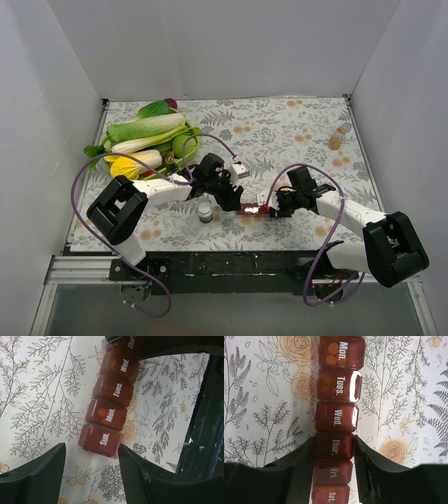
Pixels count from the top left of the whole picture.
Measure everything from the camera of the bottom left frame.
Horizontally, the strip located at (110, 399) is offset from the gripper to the right.
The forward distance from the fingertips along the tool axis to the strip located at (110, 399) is 4.7cm.
